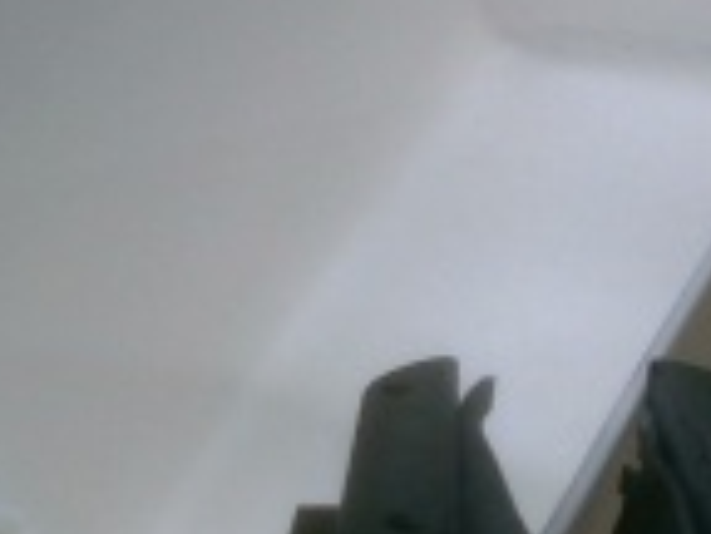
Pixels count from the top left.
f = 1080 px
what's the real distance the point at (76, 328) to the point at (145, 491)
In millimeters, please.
The actual distance between the point at (76, 328) and the point at (145, 491) is close to 47mm.

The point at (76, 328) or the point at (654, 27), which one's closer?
In the depth comparison of the point at (654, 27) and the point at (76, 328), the closer one is the point at (76, 328).

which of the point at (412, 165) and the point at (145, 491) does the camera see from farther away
Between the point at (412, 165) and the point at (145, 491), the one lying at greater depth is the point at (412, 165).

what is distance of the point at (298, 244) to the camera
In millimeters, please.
From the lens, the point at (298, 244) is about 313mm away.

